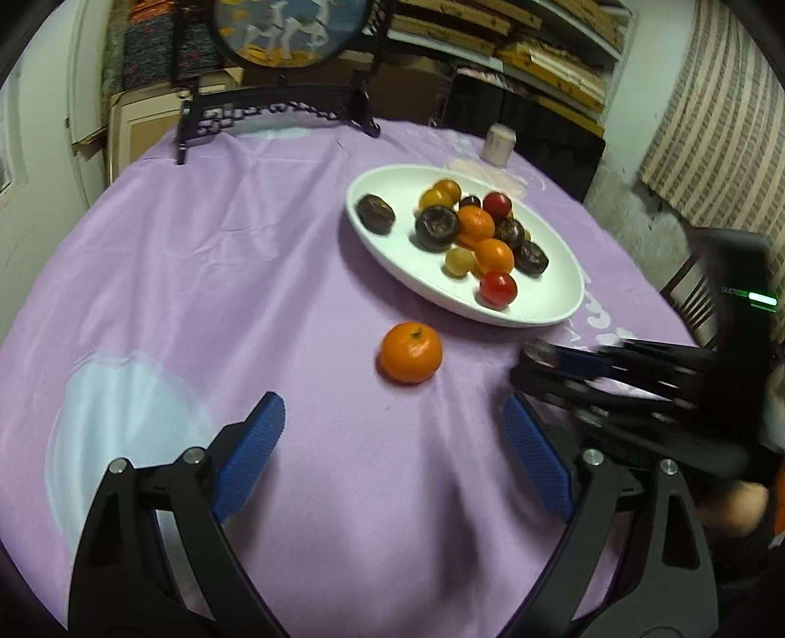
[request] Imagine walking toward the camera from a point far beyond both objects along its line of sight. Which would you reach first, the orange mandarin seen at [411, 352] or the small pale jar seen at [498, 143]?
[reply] the small pale jar
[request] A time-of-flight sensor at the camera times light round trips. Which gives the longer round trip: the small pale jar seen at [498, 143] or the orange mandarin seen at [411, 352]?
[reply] the small pale jar
